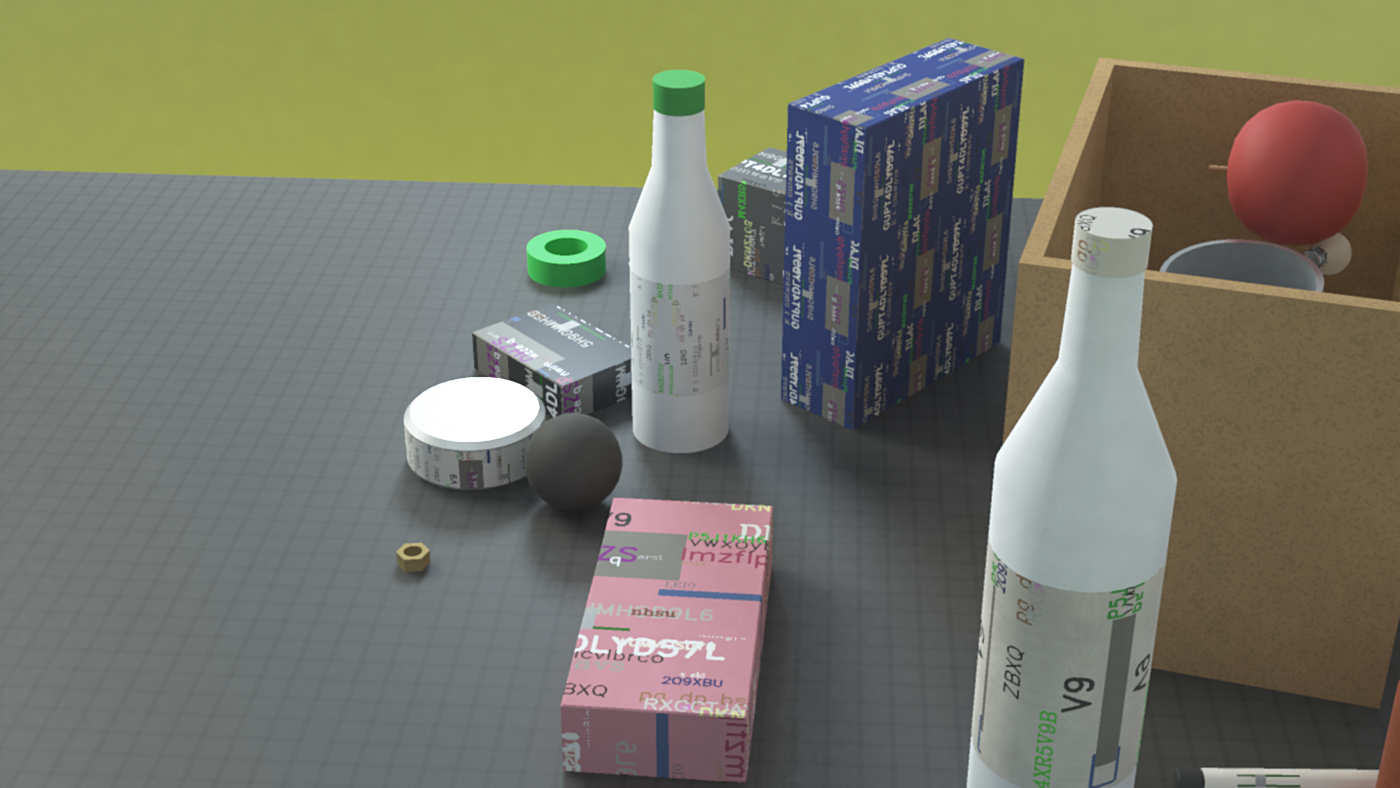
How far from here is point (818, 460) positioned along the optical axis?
1.194 m

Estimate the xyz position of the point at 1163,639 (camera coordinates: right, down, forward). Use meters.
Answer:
(0.238, 0.126, 1.003)

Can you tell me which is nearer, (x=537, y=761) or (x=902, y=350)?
(x=537, y=761)

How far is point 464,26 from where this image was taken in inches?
181.09

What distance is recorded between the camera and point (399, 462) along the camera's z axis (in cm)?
119.1

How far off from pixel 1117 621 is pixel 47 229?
971 mm

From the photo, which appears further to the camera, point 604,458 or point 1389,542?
point 604,458

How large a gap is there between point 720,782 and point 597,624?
4.04 inches

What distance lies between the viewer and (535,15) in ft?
15.322

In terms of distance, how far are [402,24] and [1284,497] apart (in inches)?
153.85

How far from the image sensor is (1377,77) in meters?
4.303

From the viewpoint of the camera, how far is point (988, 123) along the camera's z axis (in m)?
1.222

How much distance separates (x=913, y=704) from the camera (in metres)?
0.987

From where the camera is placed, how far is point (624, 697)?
3.042 ft

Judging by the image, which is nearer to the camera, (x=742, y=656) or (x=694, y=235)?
(x=742, y=656)

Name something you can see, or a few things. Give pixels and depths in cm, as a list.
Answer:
- box (897,227): 118.5 cm

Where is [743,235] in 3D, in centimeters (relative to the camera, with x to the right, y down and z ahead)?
(3.1, -11.4, 140.7)

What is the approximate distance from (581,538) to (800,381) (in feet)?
0.659
